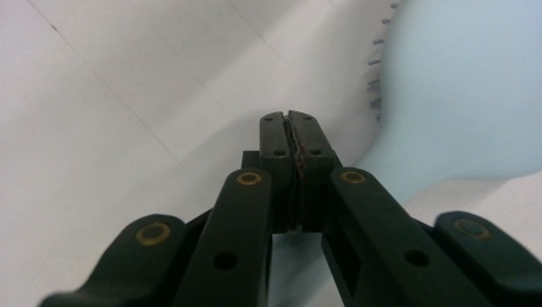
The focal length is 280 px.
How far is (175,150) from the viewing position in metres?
0.115

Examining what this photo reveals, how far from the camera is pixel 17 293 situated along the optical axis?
0.119 m

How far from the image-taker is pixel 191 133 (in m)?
0.114

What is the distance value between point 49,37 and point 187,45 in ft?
0.187

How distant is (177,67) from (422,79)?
89mm

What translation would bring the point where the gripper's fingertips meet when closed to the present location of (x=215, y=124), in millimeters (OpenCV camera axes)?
(-28, -7, 6)

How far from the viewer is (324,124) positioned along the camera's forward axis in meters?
0.114

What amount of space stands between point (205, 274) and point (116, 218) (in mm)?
91

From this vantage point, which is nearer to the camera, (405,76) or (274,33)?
(405,76)

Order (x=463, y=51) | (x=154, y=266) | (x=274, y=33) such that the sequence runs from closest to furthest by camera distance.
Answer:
(x=154, y=266)
(x=463, y=51)
(x=274, y=33)

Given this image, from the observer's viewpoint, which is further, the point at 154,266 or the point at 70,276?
the point at 70,276

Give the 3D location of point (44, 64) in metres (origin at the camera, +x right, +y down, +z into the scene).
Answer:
(-0.094, -0.037, 0.113)

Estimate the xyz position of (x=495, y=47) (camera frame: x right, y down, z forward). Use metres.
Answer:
(0.058, -0.028, 0.072)

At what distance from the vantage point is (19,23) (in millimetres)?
113

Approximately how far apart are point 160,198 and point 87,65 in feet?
0.205

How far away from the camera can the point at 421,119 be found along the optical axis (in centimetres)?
7.8

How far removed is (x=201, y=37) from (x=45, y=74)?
6.7 centimetres

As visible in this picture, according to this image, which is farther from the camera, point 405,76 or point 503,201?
point 503,201

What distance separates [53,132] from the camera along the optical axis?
0.377 ft

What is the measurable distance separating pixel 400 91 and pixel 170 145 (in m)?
0.087

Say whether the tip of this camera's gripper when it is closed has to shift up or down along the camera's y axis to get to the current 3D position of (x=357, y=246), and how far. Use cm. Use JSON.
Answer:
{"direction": "down", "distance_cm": 2.4}

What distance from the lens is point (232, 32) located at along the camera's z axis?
112 mm

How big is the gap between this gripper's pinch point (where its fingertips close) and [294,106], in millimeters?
16

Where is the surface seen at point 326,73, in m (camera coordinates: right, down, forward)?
(0.022, -0.033, 0.112)

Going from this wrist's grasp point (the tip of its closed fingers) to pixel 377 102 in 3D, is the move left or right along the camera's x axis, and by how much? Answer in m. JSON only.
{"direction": "right", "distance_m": 0.039}

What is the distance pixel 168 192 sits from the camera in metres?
0.116

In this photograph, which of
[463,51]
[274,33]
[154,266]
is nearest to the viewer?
[154,266]
